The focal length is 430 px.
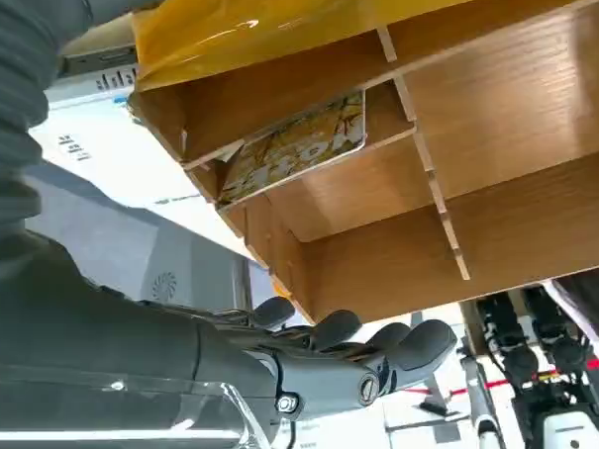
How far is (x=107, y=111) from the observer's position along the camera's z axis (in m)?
0.226

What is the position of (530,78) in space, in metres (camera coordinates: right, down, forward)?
(0.112, -0.071, 0.201)

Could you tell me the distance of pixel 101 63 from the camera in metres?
0.214

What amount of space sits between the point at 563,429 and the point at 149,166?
5.909 ft

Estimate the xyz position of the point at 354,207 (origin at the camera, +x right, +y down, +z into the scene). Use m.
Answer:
(0.034, -0.011, 0.262)

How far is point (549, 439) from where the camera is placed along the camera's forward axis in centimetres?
149.6

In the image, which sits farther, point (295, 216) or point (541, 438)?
point (541, 438)

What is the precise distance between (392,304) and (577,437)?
5.618 feet

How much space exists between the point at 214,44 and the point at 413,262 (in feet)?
0.523

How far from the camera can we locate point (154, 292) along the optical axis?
1.272 metres

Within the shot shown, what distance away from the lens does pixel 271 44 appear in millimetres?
151

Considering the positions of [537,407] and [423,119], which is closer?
[423,119]

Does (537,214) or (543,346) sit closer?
(537,214)

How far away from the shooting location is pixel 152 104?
18.0cm

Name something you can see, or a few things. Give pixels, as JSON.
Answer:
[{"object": "yellow patterned card", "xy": [297, 143]}]

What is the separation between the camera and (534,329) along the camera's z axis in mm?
1776

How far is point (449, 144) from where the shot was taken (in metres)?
0.228

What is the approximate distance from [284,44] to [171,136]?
0.065 m
